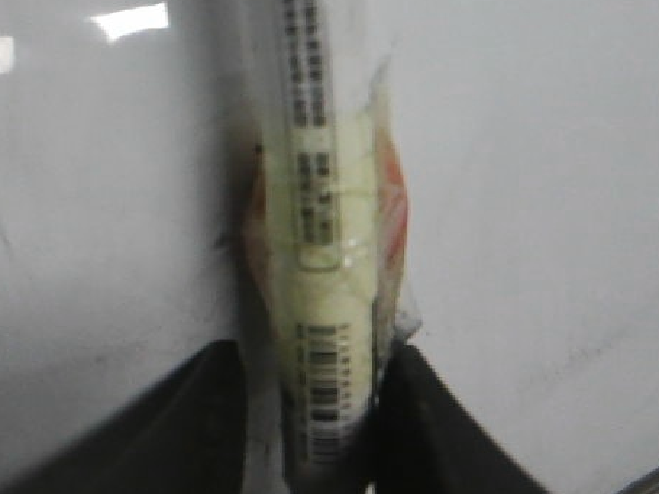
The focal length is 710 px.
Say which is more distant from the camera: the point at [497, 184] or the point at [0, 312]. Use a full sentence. For the point at [497, 184] versus the point at [0, 312], the deeper object is the point at [497, 184].
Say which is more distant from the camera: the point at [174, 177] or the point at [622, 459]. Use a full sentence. For the point at [174, 177] versus the point at [622, 459], the deeper object is the point at [622, 459].
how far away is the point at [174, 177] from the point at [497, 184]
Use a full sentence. In the real scene, the point at [497, 184] and the point at [174, 177] are separated by 0.063 m, point to point.
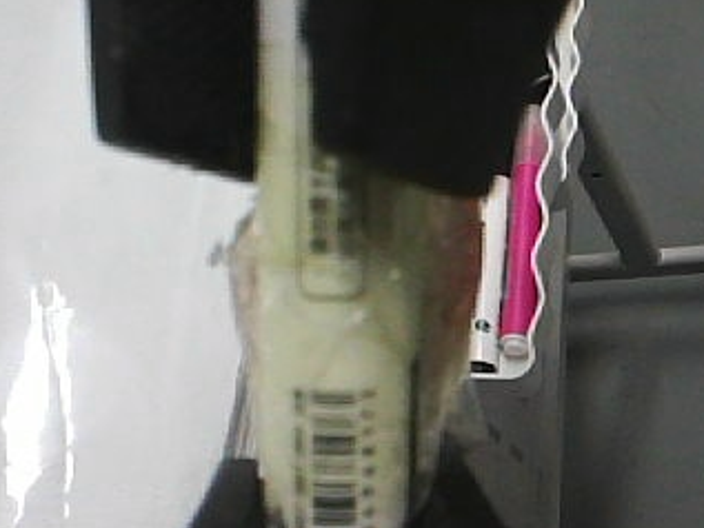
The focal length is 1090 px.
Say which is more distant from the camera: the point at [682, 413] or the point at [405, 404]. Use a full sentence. For the point at [682, 413] versus the point at [405, 404], the deeper object is the point at [682, 413].
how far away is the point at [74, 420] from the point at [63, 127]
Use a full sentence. In the real scene, the point at [63, 127] and the point at [74, 420] are separated by 0.095 m, point to point.
